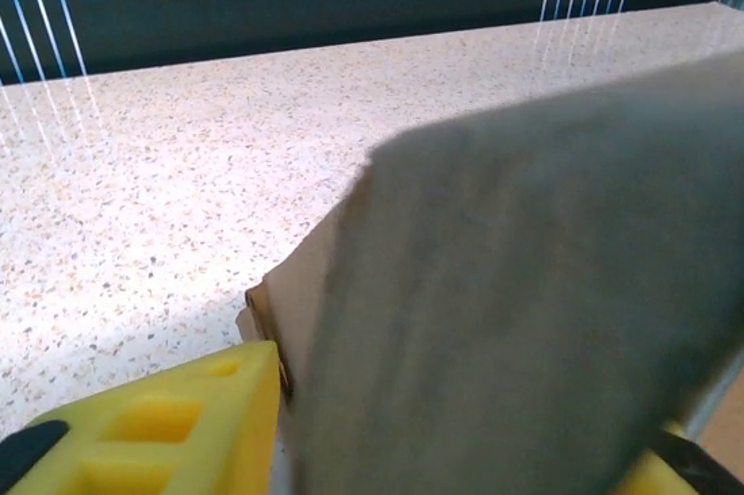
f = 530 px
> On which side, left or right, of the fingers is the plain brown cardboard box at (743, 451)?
right
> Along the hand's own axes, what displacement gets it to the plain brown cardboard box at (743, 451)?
right by 0.149 m / down by 0.109 m / forward by 0.064 m
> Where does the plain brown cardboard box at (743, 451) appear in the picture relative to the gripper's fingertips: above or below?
below
